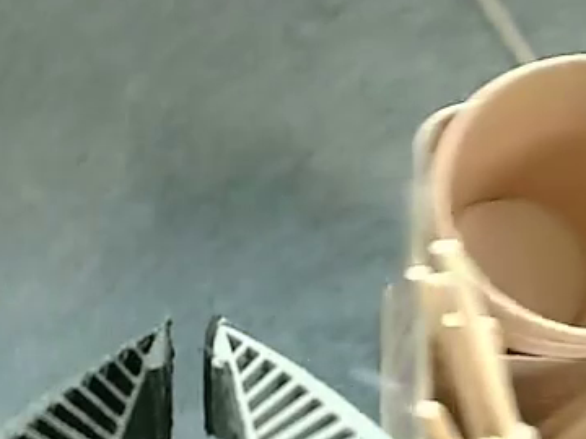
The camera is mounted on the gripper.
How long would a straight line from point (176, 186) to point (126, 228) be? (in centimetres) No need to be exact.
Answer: About 4 cm apart.
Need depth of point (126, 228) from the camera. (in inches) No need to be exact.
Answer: 15 in.
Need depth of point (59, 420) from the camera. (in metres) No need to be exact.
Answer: It's roughly 0.10 m from the lens.
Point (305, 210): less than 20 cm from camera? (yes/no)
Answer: No
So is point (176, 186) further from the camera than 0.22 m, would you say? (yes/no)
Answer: Yes
